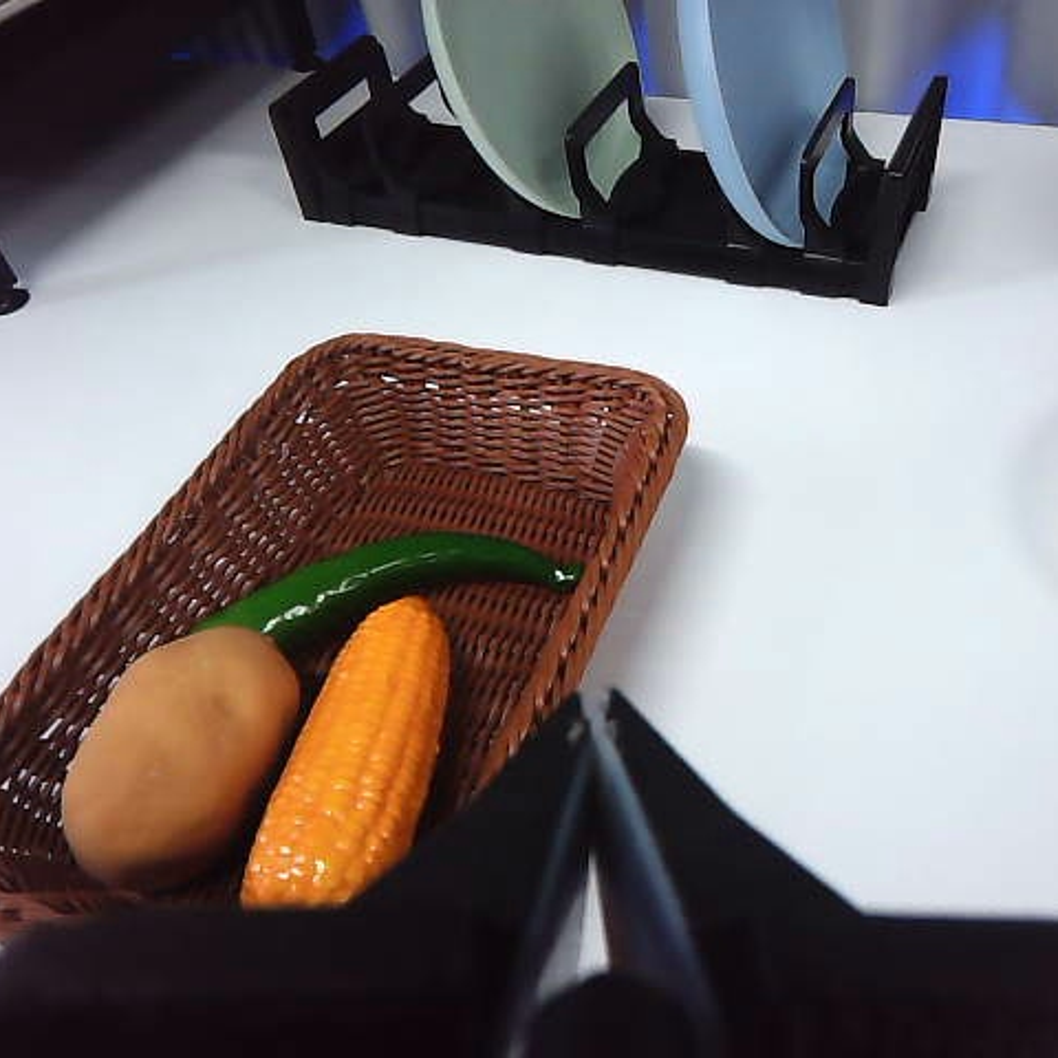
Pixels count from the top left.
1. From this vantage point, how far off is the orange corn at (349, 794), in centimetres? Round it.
Estimated at 32 cm.
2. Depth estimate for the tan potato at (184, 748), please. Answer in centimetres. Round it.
32 cm or so.
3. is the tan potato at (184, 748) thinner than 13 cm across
Yes.
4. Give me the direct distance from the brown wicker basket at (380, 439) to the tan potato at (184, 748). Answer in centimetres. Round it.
About 21 cm.
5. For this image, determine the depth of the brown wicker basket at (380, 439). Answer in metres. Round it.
I'd estimate 0.50 m.
